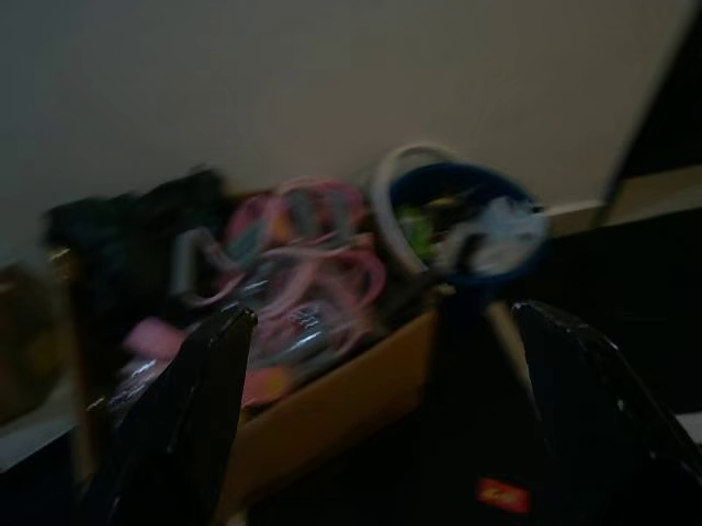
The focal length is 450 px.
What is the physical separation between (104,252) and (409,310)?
46.4cm

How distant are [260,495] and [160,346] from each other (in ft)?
1.212

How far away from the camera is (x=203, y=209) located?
0.770m

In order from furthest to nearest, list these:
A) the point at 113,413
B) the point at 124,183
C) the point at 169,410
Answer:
the point at 124,183 > the point at 113,413 > the point at 169,410

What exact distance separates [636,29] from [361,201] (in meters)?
0.595

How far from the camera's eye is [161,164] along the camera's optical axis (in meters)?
0.796

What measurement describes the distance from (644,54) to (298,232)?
2.432 feet

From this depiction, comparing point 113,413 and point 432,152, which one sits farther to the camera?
point 432,152

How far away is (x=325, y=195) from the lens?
2.498ft

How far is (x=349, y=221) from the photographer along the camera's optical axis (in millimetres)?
729

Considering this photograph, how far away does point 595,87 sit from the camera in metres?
0.885

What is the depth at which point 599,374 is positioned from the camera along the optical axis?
7.5 cm

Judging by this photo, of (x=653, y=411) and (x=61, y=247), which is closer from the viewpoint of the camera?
(x=653, y=411)

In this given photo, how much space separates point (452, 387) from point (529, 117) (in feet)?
1.857

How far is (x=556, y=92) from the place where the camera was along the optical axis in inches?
34.49

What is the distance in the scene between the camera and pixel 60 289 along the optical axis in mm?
704

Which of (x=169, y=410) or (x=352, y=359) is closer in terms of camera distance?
(x=169, y=410)

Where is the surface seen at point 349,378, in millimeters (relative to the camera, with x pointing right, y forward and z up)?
(-9, 633, -168)

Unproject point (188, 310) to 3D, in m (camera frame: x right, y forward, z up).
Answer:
(-0.252, 0.677, -0.078)

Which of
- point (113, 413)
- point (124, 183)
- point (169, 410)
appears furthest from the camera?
point (124, 183)

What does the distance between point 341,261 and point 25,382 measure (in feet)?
1.984

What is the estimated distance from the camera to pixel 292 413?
600 millimetres

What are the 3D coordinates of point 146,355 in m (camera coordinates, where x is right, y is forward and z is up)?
(-0.279, 0.600, -0.129)
